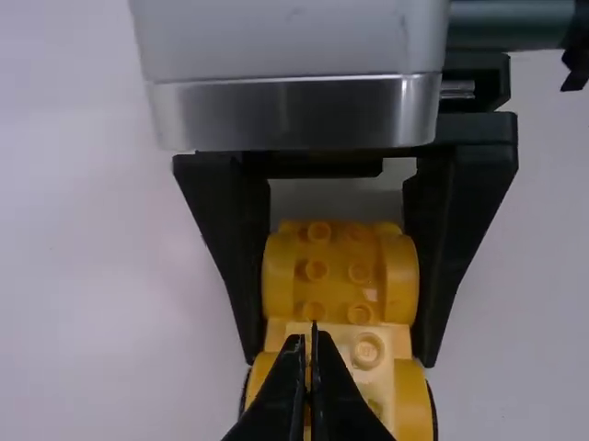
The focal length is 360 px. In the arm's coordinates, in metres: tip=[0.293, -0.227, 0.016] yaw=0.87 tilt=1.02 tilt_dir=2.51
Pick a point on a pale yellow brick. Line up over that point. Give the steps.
Pale yellow brick: pixel (365, 346)
Going straight down, the gripper lands at: (321, 385)
Offset right in the picture ≈ 0.017 m
Offset up in the picture ≈ 0.006 m
Picture right, in the arm's axes = (cos(yaw), sin(yaw)) = (cos(0.87), sin(0.87)) = (0.645, 0.764)
Picture up, in the arm's axes = (-sin(yaw), cos(yaw)) = (-0.764, 0.645)
Move = offset right × picture right + offset up × picture up = 0.017 × (0.645, 0.764) + 0.006 × (-0.764, 0.645) = (0.006, 0.017) m
New position = tip + move = (0.293, -0.227) + (0.006, 0.017) = (0.299, -0.210) m
Distance to move = √(0.006² + 0.017²) = 0.018 m
Already lined up (within 0.02 m)? 0.018 < 0.02, so yes
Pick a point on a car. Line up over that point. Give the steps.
Car: pixel (342, 283)
Going straight down, the gripper lands at: (321, 385)
Offset right in the picture ≈ 0.012 m
Offset up in the picture ≈ 0.030 m
Picture right, in the arm's axes = (cos(yaw), sin(yaw)) = (cos(0.87), sin(0.87)) = (0.645, 0.764)
Picture up, in the arm's axes = (-sin(yaw), cos(yaw)) = (-0.764, 0.645)
Move = offset right × picture right + offset up × picture up = 0.012 × (0.645, 0.764) + 0.030 × (-0.764, 0.645) = (-0.015, 0.029) m
New position = tip + move = (0.293, -0.227) + (-0.015, 0.029) = (0.278, -0.198) m
Distance to move = √((-0.015)² + 0.029²) = 0.033 m
Already lined up (within 0.02 m)? 0.033 ≥ 0.02, so no
